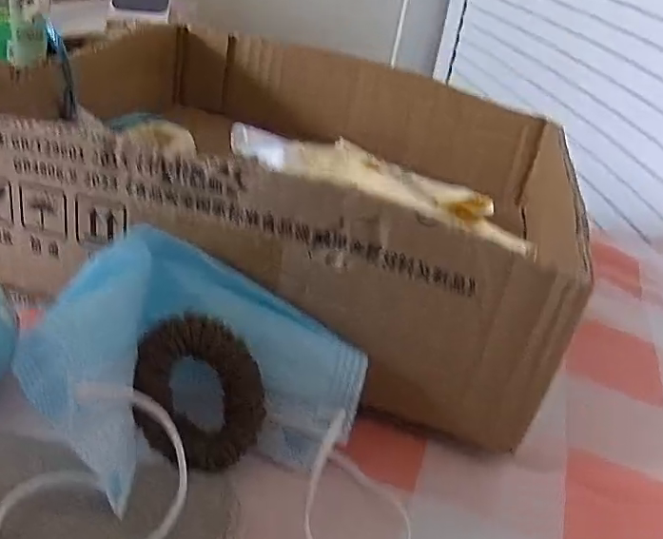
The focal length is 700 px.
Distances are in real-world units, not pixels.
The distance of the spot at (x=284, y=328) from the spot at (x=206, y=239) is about 44 mm.
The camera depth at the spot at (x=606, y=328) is 361 mm.
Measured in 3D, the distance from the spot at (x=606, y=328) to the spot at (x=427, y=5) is 764 mm.
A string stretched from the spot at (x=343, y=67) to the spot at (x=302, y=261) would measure 249 mm.
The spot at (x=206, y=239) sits 236 mm from the camera.
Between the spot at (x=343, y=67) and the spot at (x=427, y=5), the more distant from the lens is the spot at (x=427, y=5).
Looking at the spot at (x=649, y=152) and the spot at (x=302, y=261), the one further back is the spot at (x=649, y=152).
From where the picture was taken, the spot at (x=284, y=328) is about 216 mm away.
